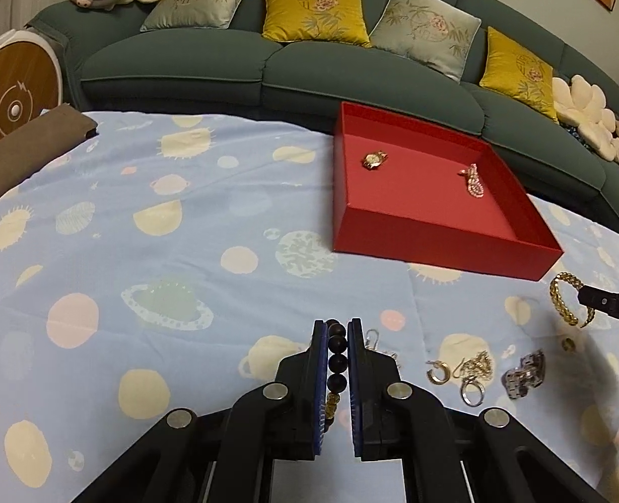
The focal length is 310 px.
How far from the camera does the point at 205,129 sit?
367 mm

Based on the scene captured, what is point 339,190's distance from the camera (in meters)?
0.273

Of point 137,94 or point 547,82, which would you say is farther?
point 547,82

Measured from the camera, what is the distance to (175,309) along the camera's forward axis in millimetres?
201

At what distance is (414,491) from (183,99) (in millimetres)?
1056

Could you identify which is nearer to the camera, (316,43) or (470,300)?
(470,300)

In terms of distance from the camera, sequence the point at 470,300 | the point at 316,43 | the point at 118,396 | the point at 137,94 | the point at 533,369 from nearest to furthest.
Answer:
the point at 118,396
the point at 533,369
the point at 470,300
the point at 137,94
the point at 316,43

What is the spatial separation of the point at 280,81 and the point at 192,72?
273mm

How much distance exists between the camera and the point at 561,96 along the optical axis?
1016mm

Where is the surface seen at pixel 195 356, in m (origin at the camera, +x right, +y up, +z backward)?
(-0.073, -0.066, -0.182)

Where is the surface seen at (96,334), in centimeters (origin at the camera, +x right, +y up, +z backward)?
(-14.9, -5.6, -17.4)

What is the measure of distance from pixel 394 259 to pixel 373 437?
21.8cm

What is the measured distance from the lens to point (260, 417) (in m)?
0.064

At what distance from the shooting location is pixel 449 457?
0.154 ft

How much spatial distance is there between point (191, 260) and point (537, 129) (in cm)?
118.7

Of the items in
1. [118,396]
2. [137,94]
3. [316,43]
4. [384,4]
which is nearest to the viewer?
[118,396]

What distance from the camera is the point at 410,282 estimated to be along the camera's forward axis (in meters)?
0.253

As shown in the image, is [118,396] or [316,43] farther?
[316,43]

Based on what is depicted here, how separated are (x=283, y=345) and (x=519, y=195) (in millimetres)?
338

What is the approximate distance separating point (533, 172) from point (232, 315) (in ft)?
3.685

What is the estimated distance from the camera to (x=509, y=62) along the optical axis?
97.3 centimetres

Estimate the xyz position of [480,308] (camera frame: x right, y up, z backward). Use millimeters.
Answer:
(149, -51, -242)

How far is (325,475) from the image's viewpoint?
142 millimetres
